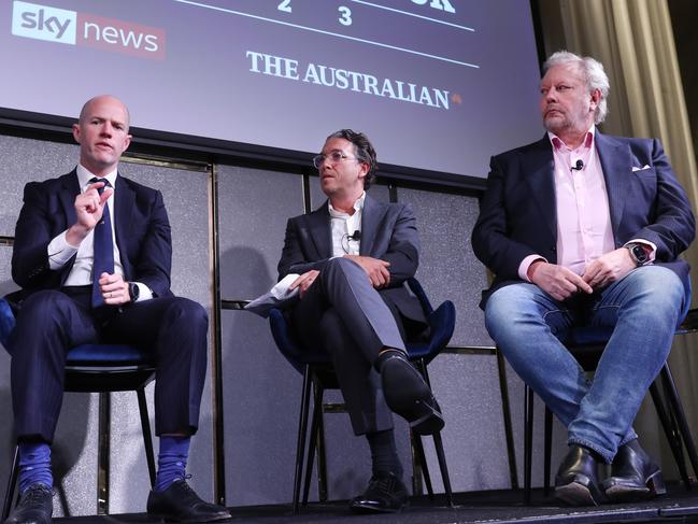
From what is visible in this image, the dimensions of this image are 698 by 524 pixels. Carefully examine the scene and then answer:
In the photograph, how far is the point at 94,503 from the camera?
8.67 ft

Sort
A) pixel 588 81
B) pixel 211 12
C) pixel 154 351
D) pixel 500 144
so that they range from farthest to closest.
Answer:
pixel 500 144 > pixel 211 12 > pixel 588 81 > pixel 154 351

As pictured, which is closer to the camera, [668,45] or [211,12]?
[211,12]

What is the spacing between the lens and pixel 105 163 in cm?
236

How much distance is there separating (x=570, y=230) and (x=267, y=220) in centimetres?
131

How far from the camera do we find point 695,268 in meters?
3.31

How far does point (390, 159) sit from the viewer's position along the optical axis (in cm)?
337

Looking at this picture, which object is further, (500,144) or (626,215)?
(500,144)

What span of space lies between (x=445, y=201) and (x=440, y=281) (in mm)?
382

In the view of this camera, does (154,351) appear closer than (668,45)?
Yes

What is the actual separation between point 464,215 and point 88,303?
1.95 metres

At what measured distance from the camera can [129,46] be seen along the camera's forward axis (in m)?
2.93

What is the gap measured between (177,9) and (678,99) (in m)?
2.25

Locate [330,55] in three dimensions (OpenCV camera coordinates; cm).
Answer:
(-8, -88, 333)

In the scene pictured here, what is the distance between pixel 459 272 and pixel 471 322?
0.23m

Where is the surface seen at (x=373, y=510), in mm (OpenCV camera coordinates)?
(57, 571, 1802)

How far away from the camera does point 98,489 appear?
8.73ft

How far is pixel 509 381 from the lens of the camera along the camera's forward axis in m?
3.52

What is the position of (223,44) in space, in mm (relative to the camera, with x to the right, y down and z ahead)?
(-498, -859, 3102)

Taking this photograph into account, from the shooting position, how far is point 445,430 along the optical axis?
3305mm

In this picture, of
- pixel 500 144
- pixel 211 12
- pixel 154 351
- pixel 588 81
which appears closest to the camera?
pixel 154 351

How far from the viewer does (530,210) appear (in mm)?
2363

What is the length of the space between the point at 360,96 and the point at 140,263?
1.41 m
